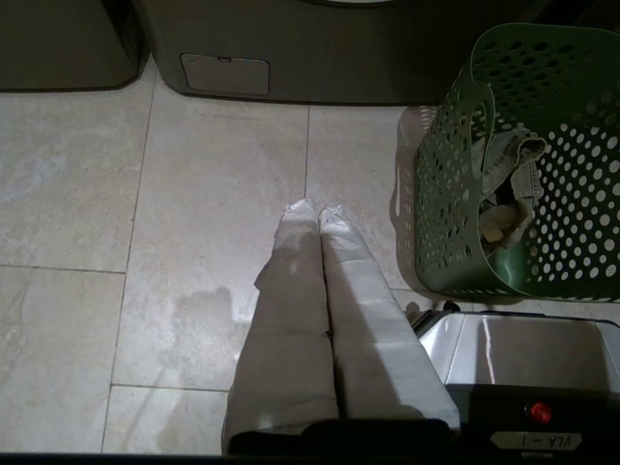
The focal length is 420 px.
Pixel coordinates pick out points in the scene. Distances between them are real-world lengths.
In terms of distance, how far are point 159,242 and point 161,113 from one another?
11.61 inches

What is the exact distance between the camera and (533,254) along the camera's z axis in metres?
0.868

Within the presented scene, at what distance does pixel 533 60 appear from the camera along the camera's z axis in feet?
2.389

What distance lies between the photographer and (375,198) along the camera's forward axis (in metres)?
0.924

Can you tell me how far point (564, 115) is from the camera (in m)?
0.808

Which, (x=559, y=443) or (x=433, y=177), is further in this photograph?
(x=433, y=177)

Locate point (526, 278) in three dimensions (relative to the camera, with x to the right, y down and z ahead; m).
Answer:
(0.432, 0.092, 0.878)

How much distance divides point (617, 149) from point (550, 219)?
172 millimetres

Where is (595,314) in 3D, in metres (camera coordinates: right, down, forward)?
(0.586, 0.170, 0.907)

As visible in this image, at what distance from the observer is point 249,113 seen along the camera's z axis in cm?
94.4

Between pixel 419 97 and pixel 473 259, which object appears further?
pixel 419 97

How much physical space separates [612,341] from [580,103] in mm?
413

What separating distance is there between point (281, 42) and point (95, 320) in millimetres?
634

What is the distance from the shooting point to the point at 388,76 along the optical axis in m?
0.863

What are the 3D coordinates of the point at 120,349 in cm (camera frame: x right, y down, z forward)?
(-37.0, 22.7, 79.3)

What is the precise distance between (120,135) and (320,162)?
0.445m

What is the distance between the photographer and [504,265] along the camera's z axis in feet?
2.970

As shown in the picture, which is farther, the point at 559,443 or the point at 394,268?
the point at 394,268

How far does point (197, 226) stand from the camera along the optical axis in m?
0.870

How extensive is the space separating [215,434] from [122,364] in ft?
0.730

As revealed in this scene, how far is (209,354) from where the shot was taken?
80.7 cm
